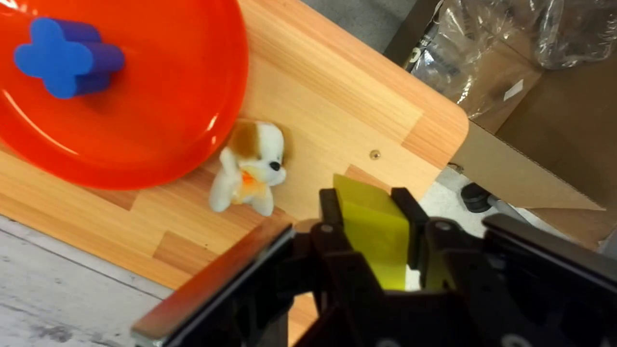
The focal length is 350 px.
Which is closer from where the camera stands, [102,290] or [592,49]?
[102,290]

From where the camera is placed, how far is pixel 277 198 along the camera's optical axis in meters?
0.283

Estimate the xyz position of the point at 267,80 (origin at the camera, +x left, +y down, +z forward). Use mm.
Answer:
(30, -67, 253)

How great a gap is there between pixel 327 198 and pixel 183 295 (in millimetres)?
78

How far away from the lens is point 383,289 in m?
0.089

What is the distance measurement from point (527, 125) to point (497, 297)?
0.879m

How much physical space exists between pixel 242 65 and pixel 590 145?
708mm

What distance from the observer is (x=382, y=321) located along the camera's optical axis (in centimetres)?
7.6

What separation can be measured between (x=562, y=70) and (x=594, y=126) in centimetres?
21.1

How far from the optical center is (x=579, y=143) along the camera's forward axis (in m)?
0.678

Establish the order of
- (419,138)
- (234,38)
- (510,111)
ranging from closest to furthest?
(234,38), (419,138), (510,111)

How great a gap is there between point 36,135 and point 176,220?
111 millimetres

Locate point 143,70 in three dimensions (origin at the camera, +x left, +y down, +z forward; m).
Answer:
(0.112, -0.071, 0.241)

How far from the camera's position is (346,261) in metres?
0.100

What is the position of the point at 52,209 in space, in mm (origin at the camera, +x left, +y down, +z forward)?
(199, 28, 275)

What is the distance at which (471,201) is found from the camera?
100.2 centimetres

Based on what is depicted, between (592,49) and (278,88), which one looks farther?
(592,49)

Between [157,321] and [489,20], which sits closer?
[157,321]

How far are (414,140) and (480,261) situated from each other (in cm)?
18.6

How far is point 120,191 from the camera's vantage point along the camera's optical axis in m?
0.271

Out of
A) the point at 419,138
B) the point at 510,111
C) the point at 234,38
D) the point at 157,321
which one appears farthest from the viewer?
the point at 510,111

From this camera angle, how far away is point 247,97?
0.255 m

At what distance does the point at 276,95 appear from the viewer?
0.841ft
